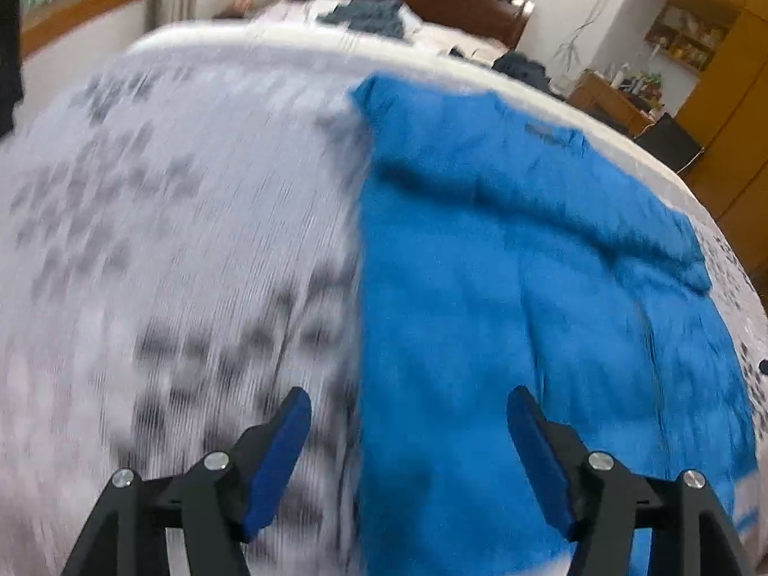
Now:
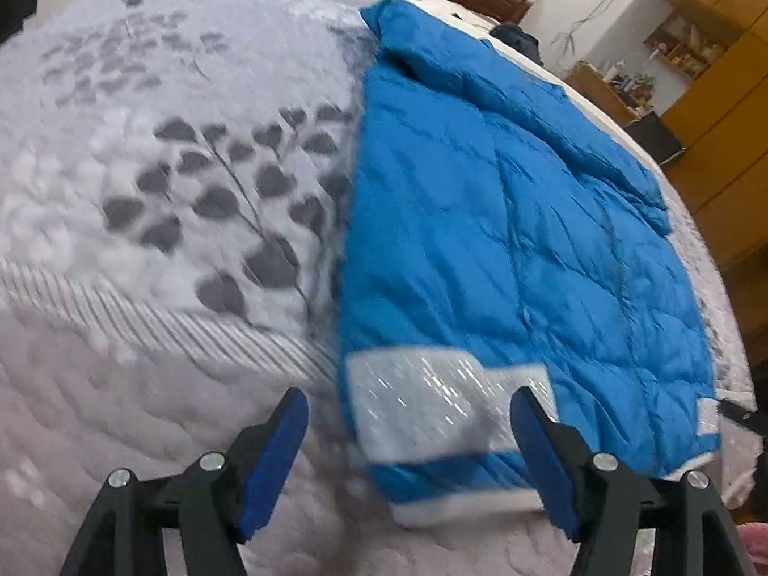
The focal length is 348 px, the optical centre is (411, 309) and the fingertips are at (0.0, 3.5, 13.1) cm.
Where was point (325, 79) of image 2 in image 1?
[315, 219]
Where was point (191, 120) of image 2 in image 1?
[169, 324]
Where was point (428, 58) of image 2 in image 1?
[430, 165]
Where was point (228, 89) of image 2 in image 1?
[204, 261]
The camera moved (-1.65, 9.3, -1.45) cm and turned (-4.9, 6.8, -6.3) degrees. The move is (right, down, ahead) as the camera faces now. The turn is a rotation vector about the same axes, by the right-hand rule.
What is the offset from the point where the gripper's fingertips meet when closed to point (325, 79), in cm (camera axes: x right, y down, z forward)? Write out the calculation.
Same point in image 1: (315, 219)
Lens distortion: too large to triangulate
Depth ≈ 22.8 cm
Right of the camera ≈ -6.8 cm
Down from the camera ≈ -18.4 cm
Offset = (right, down, depth) - fingertips = (-6.8, -18.4, 22.8) - (0.0, 3.5, 13.1) = (-6.8, -21.9, 9.7) cm
Is that point where the fingertips would close? no
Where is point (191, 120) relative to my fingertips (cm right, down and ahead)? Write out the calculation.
Same point in image 1: (169, 324)
Lens distortion: too large to triangulate
Depth ≈ 15.6 cm
Right of the camera ≈ -13.3 cm
Down from the camera ≈ -11.5 cm
Offset = (right, down, depth) - fingertips = (-13.3, -11.5, 15.6) - (0.0, 3.5, 13.1) = (-13.3, -15.0, 2.5) cm
Is that point where the fingertips would close? no
